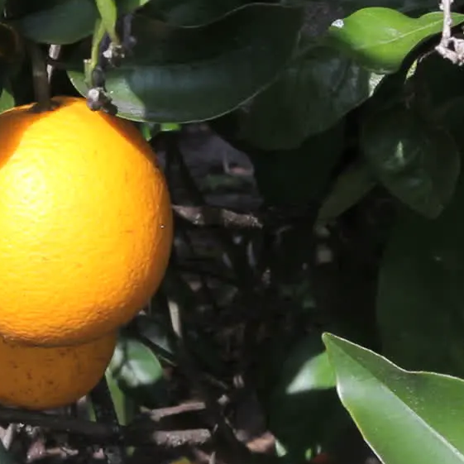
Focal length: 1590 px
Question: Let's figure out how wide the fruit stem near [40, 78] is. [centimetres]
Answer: 0.5

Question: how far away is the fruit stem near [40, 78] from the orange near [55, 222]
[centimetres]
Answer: 4.9

